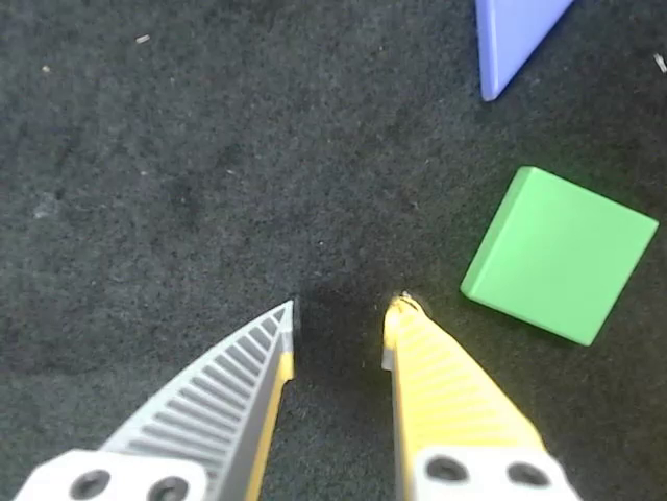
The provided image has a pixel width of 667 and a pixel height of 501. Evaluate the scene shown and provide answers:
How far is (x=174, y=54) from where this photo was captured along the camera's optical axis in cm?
12.8

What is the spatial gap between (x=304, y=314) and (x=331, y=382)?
0.077ft

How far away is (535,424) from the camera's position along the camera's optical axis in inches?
5.76

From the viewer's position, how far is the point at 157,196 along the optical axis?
13.7 centimetres

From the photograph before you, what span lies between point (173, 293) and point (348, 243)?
55 mm

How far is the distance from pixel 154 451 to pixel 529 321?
0.10m

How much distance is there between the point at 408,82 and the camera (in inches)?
5.00

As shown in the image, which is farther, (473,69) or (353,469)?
(353,469)

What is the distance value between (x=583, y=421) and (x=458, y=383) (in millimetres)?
77

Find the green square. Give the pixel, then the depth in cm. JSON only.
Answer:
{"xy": [558, 256], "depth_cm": 12.7}

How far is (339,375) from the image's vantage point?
0.15 metres

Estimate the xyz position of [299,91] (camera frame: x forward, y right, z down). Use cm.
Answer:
(12.9, -0.6, -4.2)

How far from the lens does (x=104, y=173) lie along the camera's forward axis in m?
0.14

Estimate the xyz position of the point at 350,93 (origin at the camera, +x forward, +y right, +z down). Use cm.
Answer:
(12.8, 0.8, -4.1)

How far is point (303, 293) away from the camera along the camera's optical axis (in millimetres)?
141

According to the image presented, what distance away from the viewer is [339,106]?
129 millimetres
